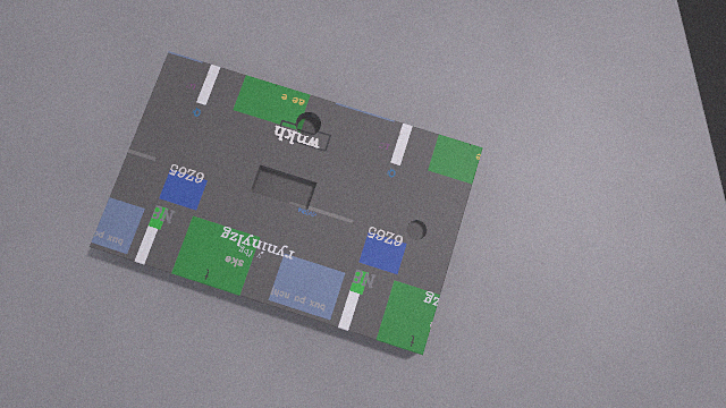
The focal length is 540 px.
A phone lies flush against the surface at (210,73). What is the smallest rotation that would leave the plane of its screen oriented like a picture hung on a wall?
90 deg.
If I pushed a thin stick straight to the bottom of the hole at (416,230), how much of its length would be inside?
0.4 cm.
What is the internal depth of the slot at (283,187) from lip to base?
0.6 cm.
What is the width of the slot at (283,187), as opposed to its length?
1.6 cm.
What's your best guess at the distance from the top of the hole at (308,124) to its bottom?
0.9 cm.
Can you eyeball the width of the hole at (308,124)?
1.4 cm.
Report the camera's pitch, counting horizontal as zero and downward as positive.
80 deg.
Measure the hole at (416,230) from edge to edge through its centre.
1.1 cm.
